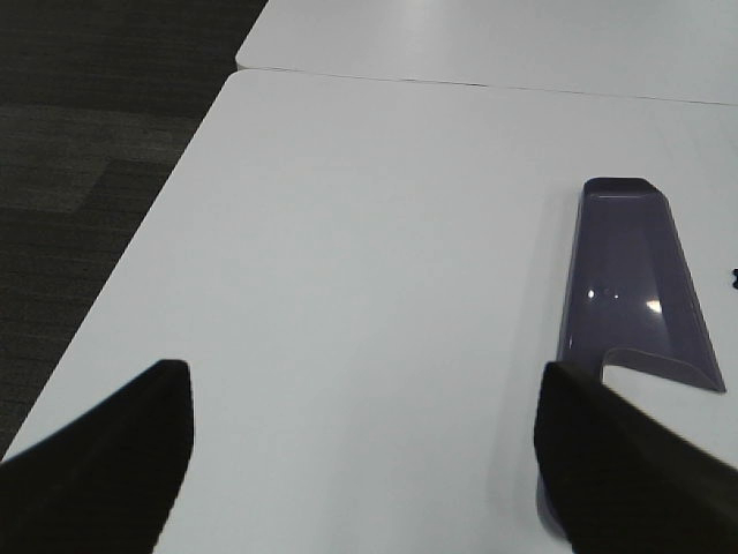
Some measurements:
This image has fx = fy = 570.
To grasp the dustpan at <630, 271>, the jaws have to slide right.
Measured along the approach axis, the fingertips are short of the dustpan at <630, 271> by 316mm.
